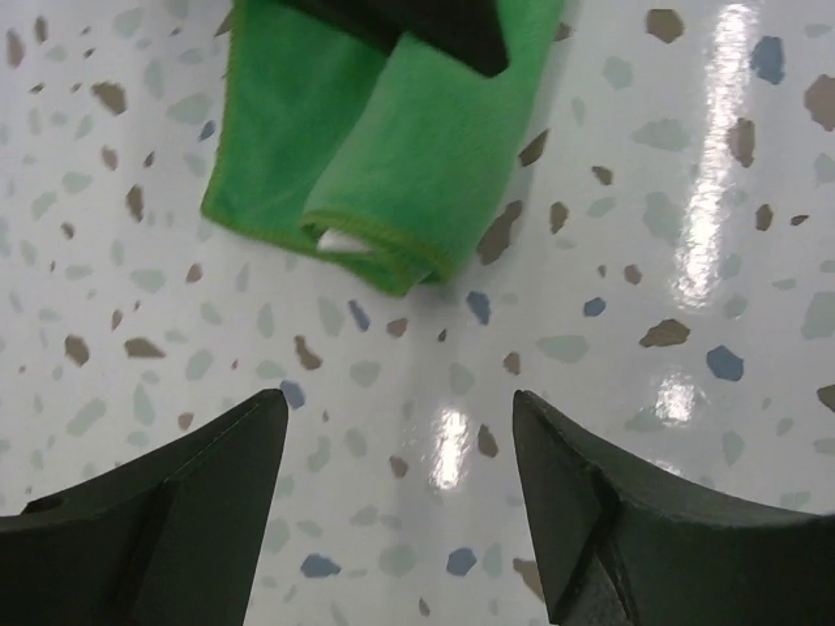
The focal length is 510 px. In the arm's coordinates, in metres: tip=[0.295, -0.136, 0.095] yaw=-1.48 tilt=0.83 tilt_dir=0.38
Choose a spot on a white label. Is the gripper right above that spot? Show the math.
White label: pixel (333, 241)
Spot straight below the gripper: (462, 359)
Gap right in the image ≈ -0.031 m
Gap up in the image ≈ 0.049 m
Image right, in the arm's axes = (cos(yaw), sin(yaw)) = (cos(-1.48), sin(-1.48)) = (0.091, -0.996)
Image up, in the arm's axes = (-sin(yaw), cos(yaw)) = (0.996, 0.091)
Move = gap right * image right + gap up * image up = -0.031 * (0.091, -0.996) + 0.049 * (0.996, 0.091) = (0.046, 0.035) m
New position = tip + move = (0.295, -0.136) + (0.046, 0.035) = (0.341, -0.101) m
Distance to move = sqrt(0.046^2 + 0.035^2) = 0.058 m
Lined up (within 0.02 m)? 0.058 >= 0.02, so no
